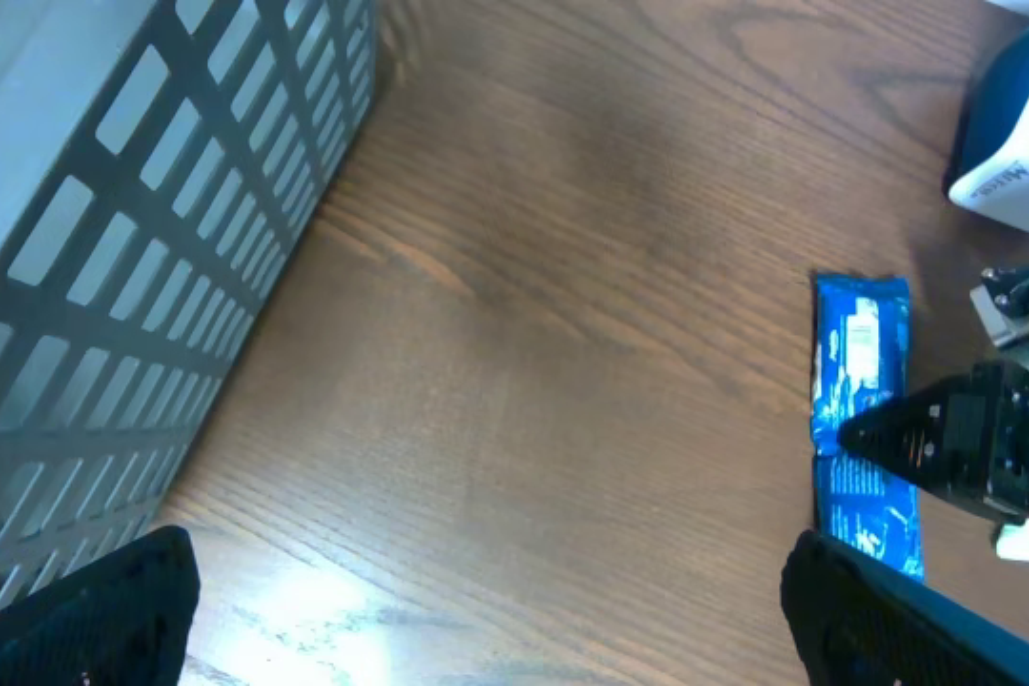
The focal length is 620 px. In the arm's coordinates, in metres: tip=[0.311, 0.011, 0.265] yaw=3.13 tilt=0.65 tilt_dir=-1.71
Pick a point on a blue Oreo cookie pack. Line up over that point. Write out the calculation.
Blue Oreo cookie pack: at (866, 498)
Where the gripper would land: (436, 489)
Offset right in the image ~ 0.255 m
Offset up in the image ~ -0.004 m
Image right, in the arm's axes = (cos(yaw), sin(yaw)) = (cos(3.13), sin(3.13)) = (-1.000, 0.012)
Image up, in the arm's axes = (-sin(yaw), cos(yaw)) = (-0.012, -1.000)
Move = offset right * image right + offset up * image up = 0.255 * (-1.000, 0.012) + (-0.004) * (-0.012, -1.000) = (-0.255, 0.007) m
Target = tip + move = (0.311, 0.011) + (-0.255, 0.007) = (0.056, 0.018) m
Length of the move = sqrt((-0.255)**2 + 0.007**2) = 0.255 m
Lined up before the move (within 0.02 m)? 0.255 >= 0.02, so no
